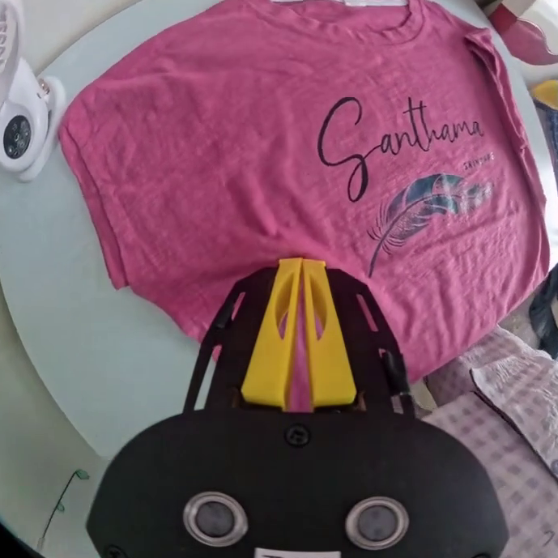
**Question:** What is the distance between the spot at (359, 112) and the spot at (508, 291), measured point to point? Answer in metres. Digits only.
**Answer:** 0.353

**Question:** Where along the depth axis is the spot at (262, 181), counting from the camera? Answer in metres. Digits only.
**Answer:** 0.200

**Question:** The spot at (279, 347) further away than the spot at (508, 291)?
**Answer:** No

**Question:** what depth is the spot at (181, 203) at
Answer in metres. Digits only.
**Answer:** 0.200

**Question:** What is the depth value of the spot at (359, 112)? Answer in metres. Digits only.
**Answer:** 0.185

